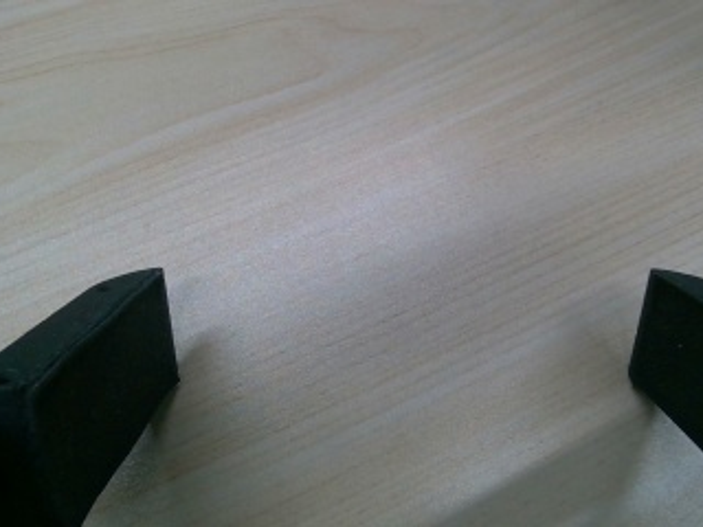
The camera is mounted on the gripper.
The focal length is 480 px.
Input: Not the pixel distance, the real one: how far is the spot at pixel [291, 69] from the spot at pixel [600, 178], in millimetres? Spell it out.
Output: one hundred eight millimetres
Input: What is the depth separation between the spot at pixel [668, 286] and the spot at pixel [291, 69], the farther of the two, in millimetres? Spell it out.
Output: eighty-two millimetres
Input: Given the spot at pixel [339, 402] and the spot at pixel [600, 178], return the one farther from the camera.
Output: the spot at pixel [600, 178]
